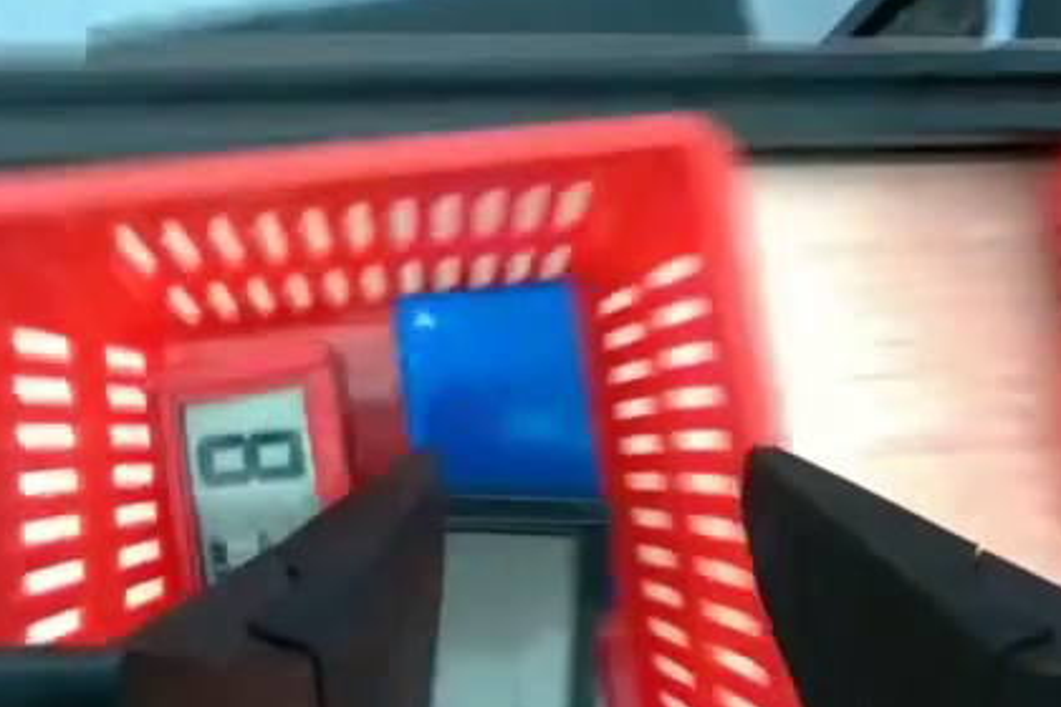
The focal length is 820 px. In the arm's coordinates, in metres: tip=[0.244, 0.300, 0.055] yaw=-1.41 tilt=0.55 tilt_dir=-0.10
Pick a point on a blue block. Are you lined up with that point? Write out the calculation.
Blue block: at (496, 385)
Going straight down, the gripper lands at: (546, 475)
Offset right in the image ≈ -0.008 m
Offset up in the image ≈ 0.017 m
Image right, in the arm's axes = (cos(yaw), sin(yaw)) = (cos(-1.41), sin(-1.41)) = (0.160, -0.987)
Image up, in the arm's axes = (-sin(yaw), cos(yaw)) = (0.987, 0.160)
Move = offset right * image right + offset up * image up = -0.008 * (0.160, -0.987) + 0.017 * (0.987, 0.160) = (0.015, 0.011) m
Target = tip + move = (0.244, 0.300) + (0.015, 0.011) = (0.259, 0.311) m
Distance to move = sqrt(0.015^2 + 0.011^2) = 0.019 m
Lined up (within 0.02 m)? 0.019 < 0.02, so yes
